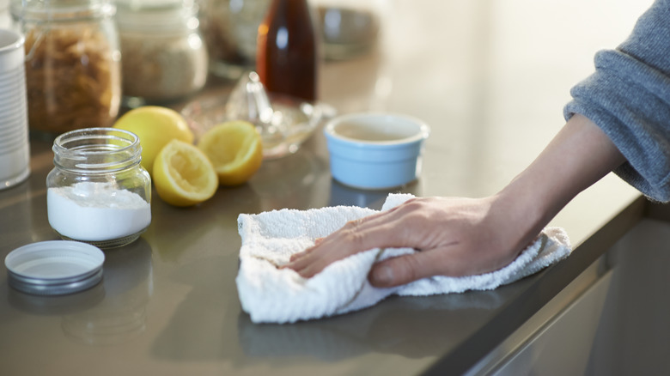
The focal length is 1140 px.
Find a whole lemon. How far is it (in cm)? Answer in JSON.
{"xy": [155, 130], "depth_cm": 103.3}
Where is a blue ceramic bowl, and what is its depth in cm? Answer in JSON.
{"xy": [375, 149], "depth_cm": 103.7}
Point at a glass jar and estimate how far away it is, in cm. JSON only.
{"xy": [98, 187], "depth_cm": 90.9}
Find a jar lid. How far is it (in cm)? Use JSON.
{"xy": [54, 267], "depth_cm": 86.4}
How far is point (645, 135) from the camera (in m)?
0.847
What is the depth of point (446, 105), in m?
1.335
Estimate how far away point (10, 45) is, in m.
0.990
